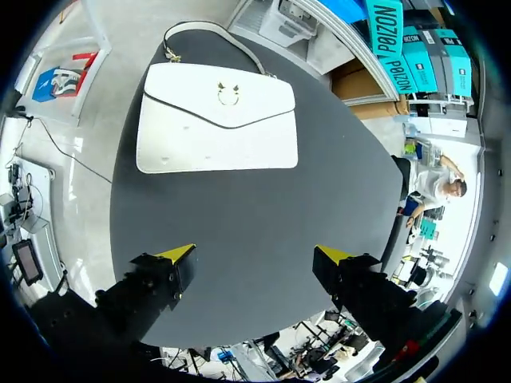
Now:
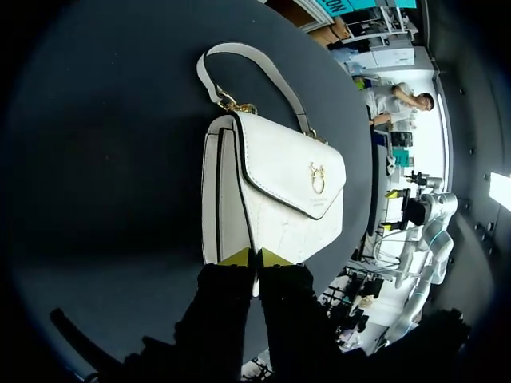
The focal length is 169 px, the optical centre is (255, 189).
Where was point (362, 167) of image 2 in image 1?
[378, 234]
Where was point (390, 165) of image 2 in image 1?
[412, 235]
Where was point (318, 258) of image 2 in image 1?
hidden
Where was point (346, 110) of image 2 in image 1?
[380, 193]
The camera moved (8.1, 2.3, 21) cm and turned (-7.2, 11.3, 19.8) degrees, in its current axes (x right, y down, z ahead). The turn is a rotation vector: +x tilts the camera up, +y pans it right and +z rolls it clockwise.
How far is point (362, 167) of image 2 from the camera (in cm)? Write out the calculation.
Same point in image 1: (378, 234)
Lens distortion: too large to triangulate
Estimated depth ~ 52.8 cm
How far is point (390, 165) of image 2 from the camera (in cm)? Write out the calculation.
Same point in image 1: (412, 235)
Lens distortion: too large to triangulate
Estimated depth ~ 162.0 cm
